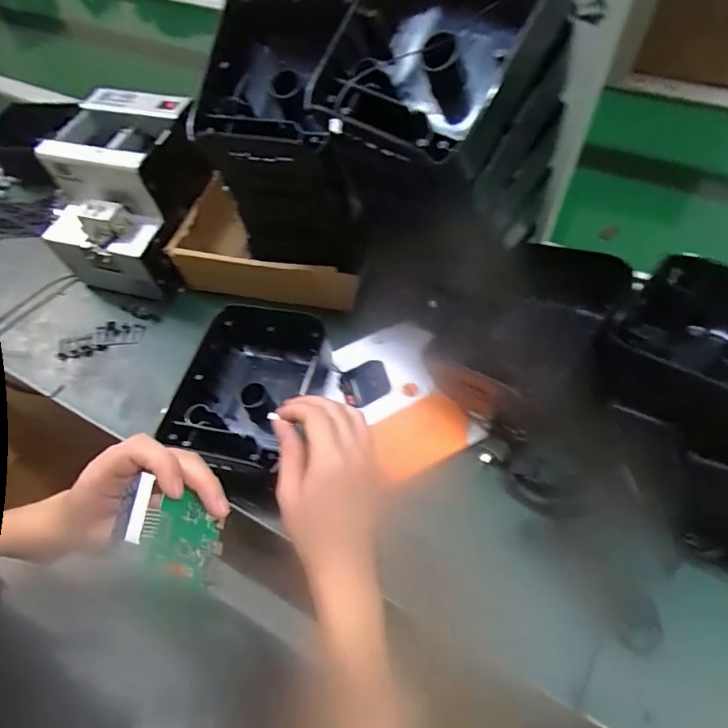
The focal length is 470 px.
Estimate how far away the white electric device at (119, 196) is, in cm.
52.6
